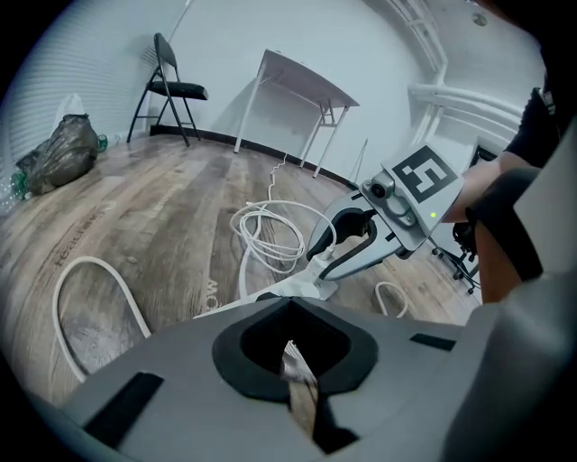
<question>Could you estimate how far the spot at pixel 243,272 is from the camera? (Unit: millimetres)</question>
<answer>Roughly 201 millimetres</answer>
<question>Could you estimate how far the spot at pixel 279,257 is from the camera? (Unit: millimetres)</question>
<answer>Roughly 256 millimetres</answer>
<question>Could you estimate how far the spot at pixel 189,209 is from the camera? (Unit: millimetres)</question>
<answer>Roughly 261 millimetres</answer>
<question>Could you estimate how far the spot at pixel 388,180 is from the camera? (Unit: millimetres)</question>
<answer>Roughly 129 millimetres</answer>
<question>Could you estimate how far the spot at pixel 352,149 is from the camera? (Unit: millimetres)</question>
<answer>Roughly 1655 millimetres</answer>
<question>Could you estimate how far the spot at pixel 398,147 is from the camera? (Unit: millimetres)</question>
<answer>Roughly 1813 millimetres</answer>
